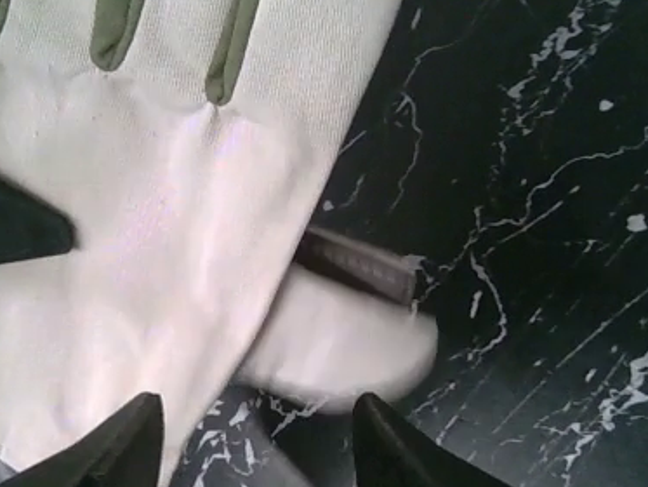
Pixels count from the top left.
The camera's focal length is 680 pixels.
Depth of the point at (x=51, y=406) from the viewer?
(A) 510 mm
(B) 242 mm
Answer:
(B)
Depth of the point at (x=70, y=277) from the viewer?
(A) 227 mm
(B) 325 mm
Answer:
(A)
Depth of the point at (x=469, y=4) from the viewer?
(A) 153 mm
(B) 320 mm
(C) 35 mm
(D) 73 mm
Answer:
(B)
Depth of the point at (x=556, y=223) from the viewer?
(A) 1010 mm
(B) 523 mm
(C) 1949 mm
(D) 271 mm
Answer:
(D)
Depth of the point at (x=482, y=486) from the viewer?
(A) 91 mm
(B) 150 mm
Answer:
(A)
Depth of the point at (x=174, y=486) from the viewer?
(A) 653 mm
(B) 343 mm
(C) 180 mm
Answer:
(B)
